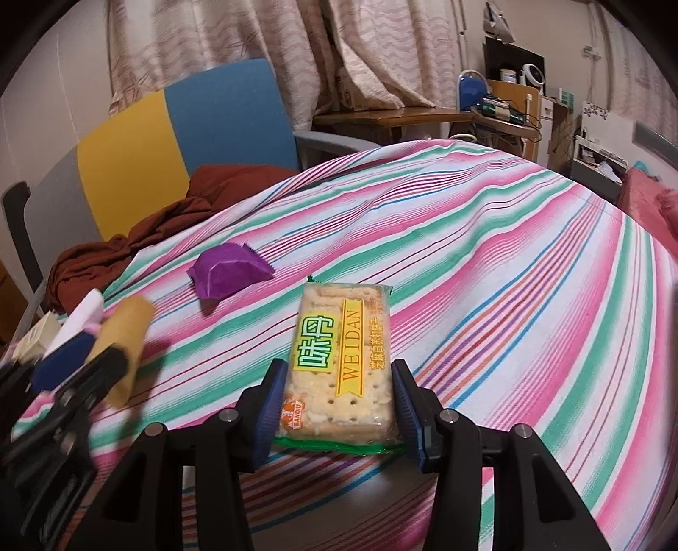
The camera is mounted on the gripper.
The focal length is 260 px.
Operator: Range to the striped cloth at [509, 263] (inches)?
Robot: Close to 6.8 in.
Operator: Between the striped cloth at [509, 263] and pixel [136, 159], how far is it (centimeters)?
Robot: It comes to 95.9 cm.
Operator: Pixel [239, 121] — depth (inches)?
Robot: 26.4 in or so.
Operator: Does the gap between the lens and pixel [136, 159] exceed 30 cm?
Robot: Yes
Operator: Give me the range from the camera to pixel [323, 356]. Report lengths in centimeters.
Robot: It's roughly 12.1 cm from the lens.
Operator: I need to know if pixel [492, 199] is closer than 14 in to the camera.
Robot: Yes
